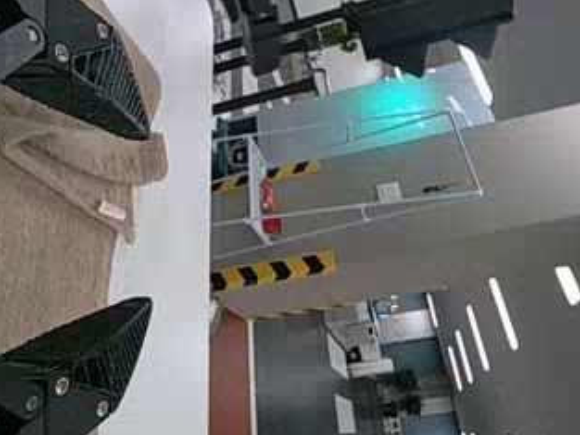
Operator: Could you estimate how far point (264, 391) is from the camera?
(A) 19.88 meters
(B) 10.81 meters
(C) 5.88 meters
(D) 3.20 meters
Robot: (D) 3.20 meters
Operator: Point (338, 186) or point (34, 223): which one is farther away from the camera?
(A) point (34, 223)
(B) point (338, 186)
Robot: (B) point (338, 186)
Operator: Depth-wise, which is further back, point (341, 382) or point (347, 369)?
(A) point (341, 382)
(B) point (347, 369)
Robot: (B) point (347, 369)
